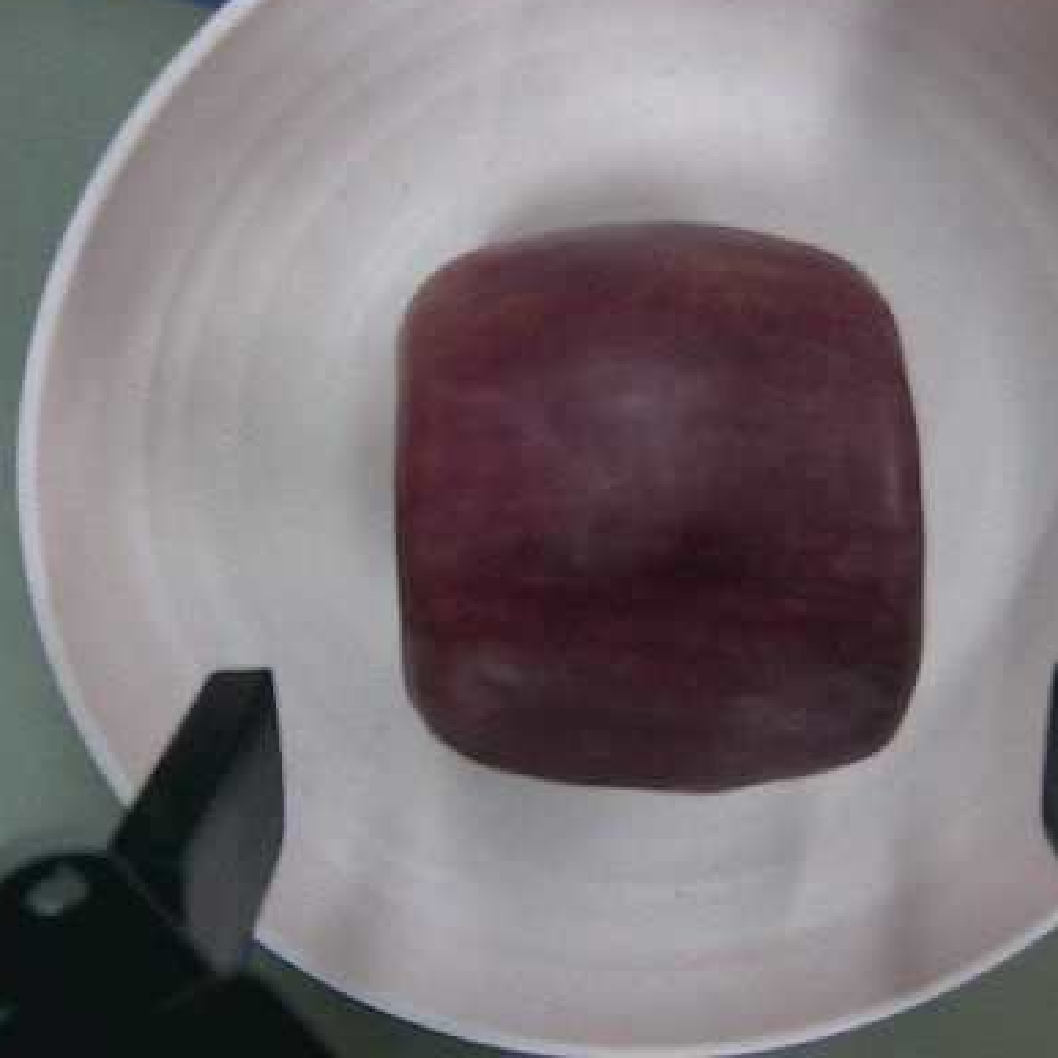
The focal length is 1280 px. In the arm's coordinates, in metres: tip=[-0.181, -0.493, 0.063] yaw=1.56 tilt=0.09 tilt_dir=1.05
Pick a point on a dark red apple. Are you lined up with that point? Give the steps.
Dark red apple: pixel (662, 457)
Where the gripper would land: (658, 707)
Offset right in the image ~ -0.002 m
Offset up in the image ~ 0.037 m
Image right, in the arm's axes = (cos(yaw), sin(yaw)) = (cos(1.56), sin(1.56)) = (0.011, 1.000)
Image up, in the arm's axes = (-sin(yaw), cos(yaw)) = (-1.000, 0.011)
Move = offset right * image right + offset up * image up = -0.002 * (0.011, 1.000) + 0.037 * (-1.000, 0.011) = (-0.037, -0.002) m
Goal = tip + move = (-0.181, -0.493) + (-0.037, -0.002) = (-0.218, -0.495) m
Length of the move = sqrt((-0.037)**2 + (-0.002)**2) = 0.037 m
Lined up (within 0.02 m)? 0.037 >= 0.02, so no
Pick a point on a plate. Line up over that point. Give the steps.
Plate: pixel (807, 34)
Where the gripper would land: (658, 707)
Offset right in the image ~ 0.029 m
Offset up in the image ~ 0.081 m
Image right, in the arm's axes = (cos(yaw), sin(yaw)) = (cos(1.56), sin(1.56)) = (0.011, 1.000)
Image up, in the arm's axes = (-sin(yaw), cos(yaw)) = (-1.000, 0.011)
Move = offset right * image right + offset up * image up = 0.029 * (0.011, 1.000) + 0.081 * (-1.000, 0.011) = (-0.081, 0.030) m
Goal = tip + move = (-0.181, -0.493) + (-0.081, 0.030) = (-0.262, -0.463) m
Length of the move = sqrt((-0.081)**2 + 0.030**2) = 0.086 m
Lined up before the move (within 0.02 m)? 0.086 >= 0.02, so no
